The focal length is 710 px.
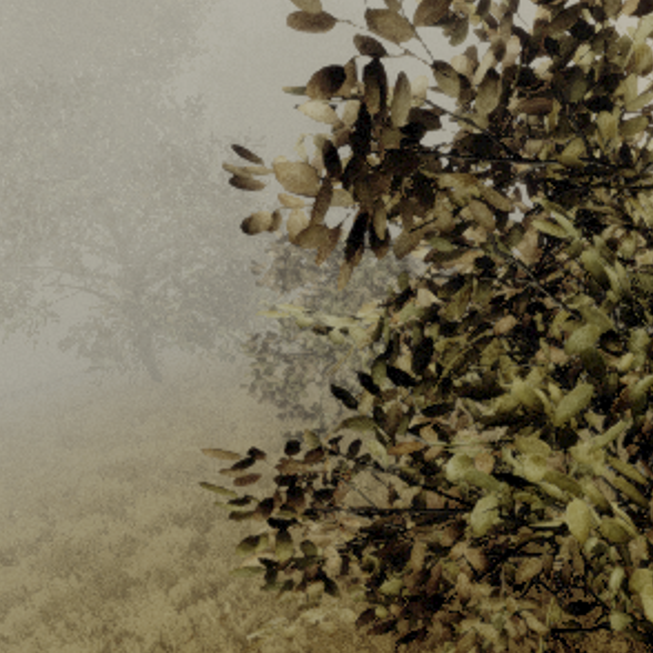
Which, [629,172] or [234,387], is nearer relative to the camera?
[629,172]

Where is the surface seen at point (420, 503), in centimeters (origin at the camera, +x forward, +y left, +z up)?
(353, -49, -91)

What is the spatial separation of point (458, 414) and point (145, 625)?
365 cm

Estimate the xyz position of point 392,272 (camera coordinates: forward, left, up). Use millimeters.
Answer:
(11101, -1073, 783)

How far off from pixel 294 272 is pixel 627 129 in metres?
8.74

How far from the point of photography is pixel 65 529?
34.9ft

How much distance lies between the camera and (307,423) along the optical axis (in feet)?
42.5

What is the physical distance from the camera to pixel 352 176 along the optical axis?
2057mm

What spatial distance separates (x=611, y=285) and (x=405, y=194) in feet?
2.76

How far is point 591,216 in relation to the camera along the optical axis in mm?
2577

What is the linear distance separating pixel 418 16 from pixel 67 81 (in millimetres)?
28165

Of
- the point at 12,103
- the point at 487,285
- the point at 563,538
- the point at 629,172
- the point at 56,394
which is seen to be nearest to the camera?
the point at 629,172

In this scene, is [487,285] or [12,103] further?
[12,103]

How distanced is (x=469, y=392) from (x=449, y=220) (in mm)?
557

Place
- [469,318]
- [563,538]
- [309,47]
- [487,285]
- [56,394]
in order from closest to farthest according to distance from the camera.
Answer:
[487,285] < [469,318] < [563,538] < [56,394] < [309,47]

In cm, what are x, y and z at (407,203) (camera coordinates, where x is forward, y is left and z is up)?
(229, -27, 37)

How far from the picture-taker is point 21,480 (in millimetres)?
15556

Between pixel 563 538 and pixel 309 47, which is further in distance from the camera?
pixel 309 47

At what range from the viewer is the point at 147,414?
2038 centimetres

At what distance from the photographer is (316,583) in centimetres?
309
